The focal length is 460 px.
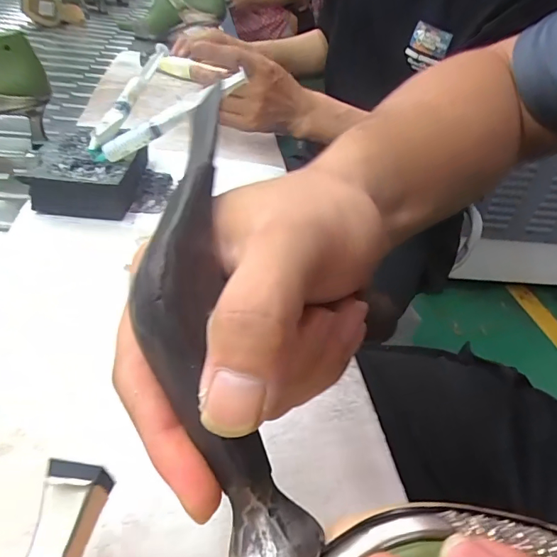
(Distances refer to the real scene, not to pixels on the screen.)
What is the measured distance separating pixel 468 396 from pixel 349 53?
744 mm

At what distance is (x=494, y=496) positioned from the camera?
0.409m

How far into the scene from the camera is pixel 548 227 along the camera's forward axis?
157.2cm

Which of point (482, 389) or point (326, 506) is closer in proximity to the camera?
point (326, 506)

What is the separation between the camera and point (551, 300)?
5.673ft

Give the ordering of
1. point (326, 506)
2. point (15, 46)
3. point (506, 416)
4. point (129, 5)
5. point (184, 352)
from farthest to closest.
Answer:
point (129, 5)
point (15, 46)
point (506, 416)
point (326, 506)
point (184, 352)

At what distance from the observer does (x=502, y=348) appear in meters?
1.514

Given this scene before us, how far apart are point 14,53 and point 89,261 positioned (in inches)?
14.00

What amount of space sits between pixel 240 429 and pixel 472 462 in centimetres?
39.7

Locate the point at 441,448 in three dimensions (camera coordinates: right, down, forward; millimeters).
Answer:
(160, 168, 452)

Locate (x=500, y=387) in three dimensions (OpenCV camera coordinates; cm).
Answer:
(23.2, 11.4, 48.5)

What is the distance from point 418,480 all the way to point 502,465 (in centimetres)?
7.8

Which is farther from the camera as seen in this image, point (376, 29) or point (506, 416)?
point (376, 29)

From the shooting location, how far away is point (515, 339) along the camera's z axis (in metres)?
1.534

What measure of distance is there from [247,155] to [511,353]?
1.298 meters

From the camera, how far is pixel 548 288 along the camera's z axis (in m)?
1.757

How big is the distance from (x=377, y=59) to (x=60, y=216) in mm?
845

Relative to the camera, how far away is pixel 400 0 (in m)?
0.877

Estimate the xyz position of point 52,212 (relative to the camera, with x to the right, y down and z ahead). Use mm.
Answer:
(-190, -55, 378)

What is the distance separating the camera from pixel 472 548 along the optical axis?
0.396ft

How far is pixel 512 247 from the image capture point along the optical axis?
163.5 cm

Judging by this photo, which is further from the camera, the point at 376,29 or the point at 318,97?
the point at 376,29

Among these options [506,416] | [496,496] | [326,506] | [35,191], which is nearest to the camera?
[326,506]
